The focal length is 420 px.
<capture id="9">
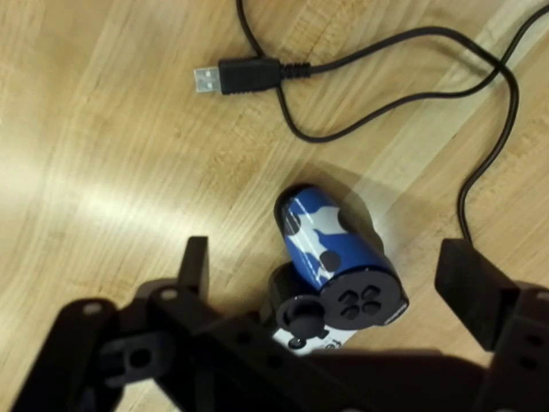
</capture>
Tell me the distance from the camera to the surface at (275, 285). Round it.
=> 0.24 metres.
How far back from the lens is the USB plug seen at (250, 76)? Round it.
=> 0.20 metres.
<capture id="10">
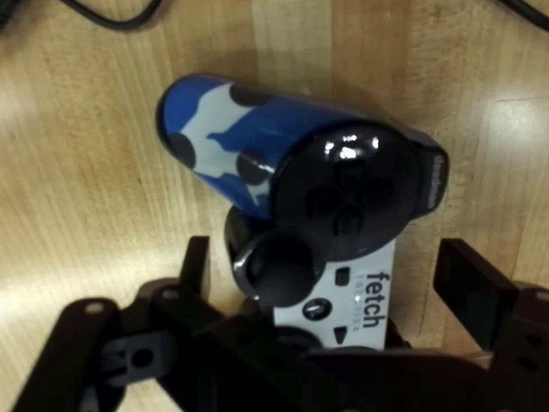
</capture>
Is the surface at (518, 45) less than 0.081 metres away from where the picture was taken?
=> No.
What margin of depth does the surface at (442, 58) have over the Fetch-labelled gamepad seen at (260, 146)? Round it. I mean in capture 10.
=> 0.03 metres.
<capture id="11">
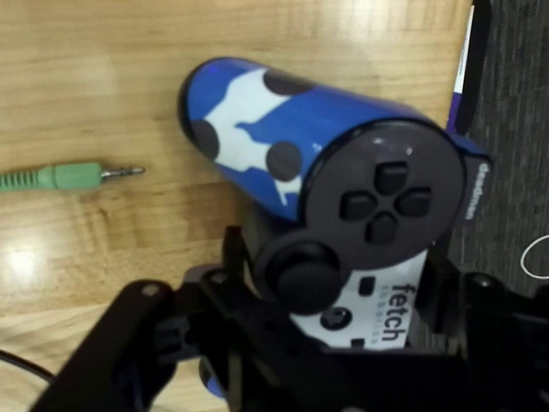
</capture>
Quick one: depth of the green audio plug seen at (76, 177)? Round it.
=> 0.14 metres.
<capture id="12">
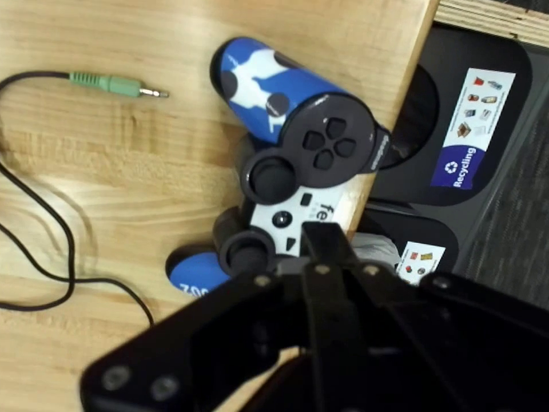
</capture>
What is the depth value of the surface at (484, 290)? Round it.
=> 0.12 metres.
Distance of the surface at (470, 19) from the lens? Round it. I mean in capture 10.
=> 0.15 metres.
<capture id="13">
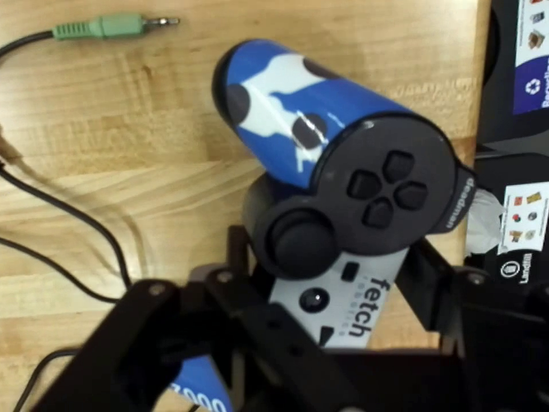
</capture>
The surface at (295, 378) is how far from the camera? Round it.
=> 0.08 metres.
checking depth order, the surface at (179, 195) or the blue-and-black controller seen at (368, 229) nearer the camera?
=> The blue-and-black controller seen at (368, 229).
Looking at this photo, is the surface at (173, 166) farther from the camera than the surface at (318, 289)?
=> Yes.
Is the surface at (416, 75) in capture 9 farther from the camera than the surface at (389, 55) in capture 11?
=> Yes.
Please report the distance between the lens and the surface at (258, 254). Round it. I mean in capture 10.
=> 0.13 metres.
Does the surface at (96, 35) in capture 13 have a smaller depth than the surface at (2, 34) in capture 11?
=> No.
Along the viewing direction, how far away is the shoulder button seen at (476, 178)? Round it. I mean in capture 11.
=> 0.13 metres.
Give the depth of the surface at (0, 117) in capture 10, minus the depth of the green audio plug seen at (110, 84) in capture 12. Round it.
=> -0.05 metres.
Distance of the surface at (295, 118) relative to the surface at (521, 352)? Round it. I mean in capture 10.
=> 0.08 metres.
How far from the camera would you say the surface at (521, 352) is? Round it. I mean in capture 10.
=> 0.09 metres.
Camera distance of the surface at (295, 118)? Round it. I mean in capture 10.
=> 0.12 metres.
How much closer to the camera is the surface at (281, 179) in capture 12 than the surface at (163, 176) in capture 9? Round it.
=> 0.04 metres.
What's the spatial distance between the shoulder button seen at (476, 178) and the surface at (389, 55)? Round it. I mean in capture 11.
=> 0.06 metres.
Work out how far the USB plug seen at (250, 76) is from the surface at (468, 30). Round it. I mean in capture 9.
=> 0.11 metres.
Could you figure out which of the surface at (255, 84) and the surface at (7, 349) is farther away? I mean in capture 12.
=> The surface at (7, 349).
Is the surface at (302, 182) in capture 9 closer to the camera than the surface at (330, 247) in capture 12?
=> No.
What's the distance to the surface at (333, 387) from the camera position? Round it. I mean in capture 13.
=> 0.07 metres.
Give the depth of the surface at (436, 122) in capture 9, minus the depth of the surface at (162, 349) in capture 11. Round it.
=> 0.12 metres.
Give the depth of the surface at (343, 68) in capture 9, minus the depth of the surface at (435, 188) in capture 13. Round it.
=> 0.09 metres.
